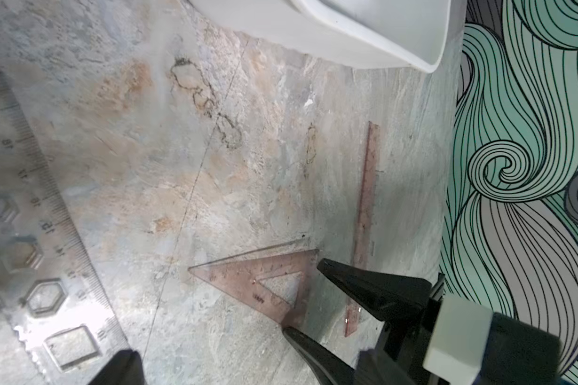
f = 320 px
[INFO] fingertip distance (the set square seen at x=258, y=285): 11.9 centimetres
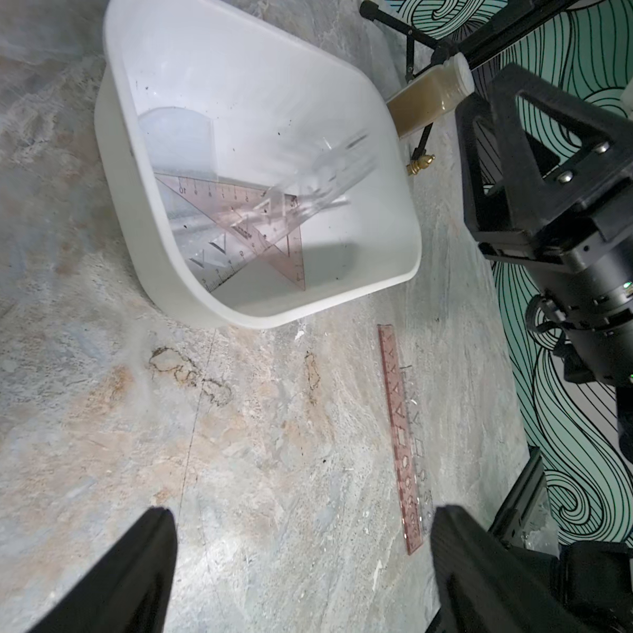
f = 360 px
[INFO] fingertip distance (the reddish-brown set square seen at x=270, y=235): 21.3 centimetres
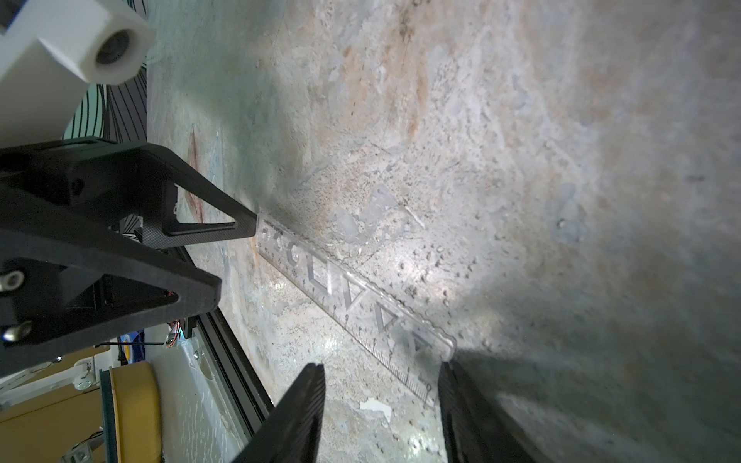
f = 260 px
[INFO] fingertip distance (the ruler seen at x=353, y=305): 3.6 centimetres
